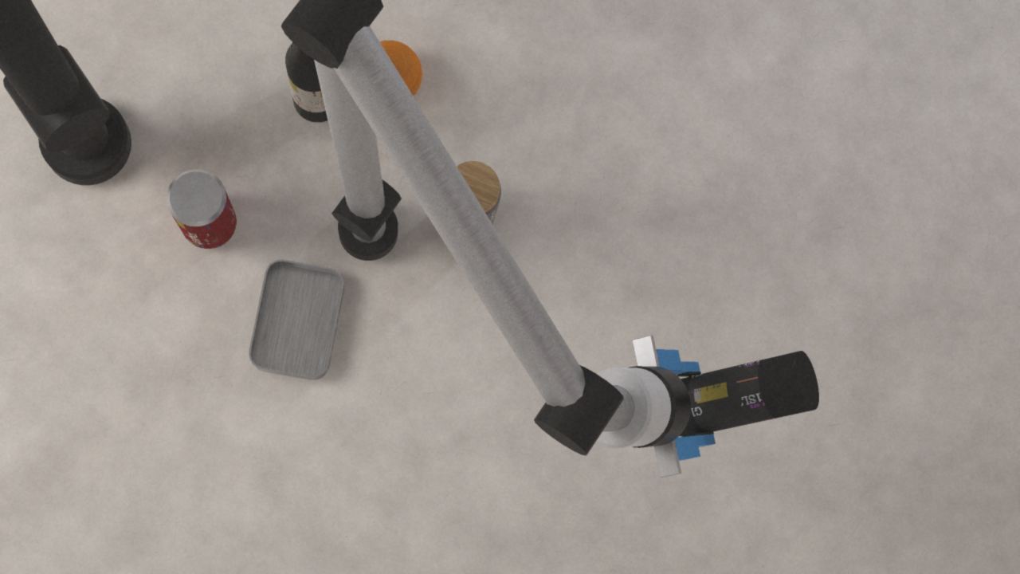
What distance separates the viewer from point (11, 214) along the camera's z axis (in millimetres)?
1757

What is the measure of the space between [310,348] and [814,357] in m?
0.608

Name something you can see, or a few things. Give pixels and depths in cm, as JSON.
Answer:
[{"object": "bottle", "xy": [751, 393], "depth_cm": 146.0}]

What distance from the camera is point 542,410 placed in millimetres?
1266

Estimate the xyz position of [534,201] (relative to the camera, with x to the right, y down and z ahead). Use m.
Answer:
(0.030, -0.105, 1.810)

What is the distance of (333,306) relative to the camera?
5.782 ft

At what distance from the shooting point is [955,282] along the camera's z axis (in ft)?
6.010

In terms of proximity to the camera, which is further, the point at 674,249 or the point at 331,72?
the point at 674,249

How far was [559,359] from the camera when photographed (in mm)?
1236

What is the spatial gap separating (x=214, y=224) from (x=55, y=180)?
0.239 m

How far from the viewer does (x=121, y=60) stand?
5.920 feet

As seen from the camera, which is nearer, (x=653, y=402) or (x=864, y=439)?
(x=653, y=402)

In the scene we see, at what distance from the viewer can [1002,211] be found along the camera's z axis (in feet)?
6.086

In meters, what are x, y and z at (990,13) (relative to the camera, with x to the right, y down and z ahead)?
(0.618, -0.351, 1.906)

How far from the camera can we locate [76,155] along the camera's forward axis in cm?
172.0

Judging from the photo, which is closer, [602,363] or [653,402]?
[653,402]

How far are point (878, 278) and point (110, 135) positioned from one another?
0.944 metres

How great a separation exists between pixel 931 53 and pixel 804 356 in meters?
0.607
